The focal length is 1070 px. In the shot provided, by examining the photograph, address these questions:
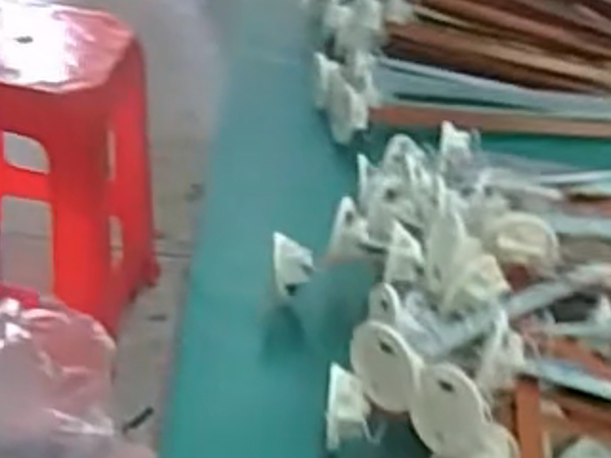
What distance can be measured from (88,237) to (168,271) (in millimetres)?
168

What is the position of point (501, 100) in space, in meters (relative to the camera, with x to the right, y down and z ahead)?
(0.143, -0.094, 0.820)

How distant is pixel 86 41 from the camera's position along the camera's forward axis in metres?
1.520

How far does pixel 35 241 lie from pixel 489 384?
5.346 ft

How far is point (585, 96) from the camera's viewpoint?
2.679 feet

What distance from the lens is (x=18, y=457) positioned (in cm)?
71.9

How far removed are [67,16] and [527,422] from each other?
1261 mm

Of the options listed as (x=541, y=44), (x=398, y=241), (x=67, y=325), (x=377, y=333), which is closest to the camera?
(x=377, y=333)

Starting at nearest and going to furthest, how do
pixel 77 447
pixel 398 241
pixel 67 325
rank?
pixel 398 241 → pixel 77 447 → pixel 67 325

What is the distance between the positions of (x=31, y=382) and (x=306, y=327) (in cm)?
27.1

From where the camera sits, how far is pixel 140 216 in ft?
5.909

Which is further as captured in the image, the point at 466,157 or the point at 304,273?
the point at 466,157

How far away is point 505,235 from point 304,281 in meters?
0.106

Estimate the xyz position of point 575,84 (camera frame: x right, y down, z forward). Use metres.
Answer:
(0.201, -0.107, 0.841)

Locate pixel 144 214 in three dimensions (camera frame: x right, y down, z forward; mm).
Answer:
(-273, -25, 1800)

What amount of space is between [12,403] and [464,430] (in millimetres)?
420

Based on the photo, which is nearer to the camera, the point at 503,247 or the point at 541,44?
the point at 503,247

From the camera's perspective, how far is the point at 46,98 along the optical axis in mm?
1443

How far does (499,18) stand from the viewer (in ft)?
3.024

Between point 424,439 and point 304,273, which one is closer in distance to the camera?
point 424,439

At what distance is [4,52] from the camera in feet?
4.919

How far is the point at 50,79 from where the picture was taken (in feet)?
4.917

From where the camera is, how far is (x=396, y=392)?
1.521ft
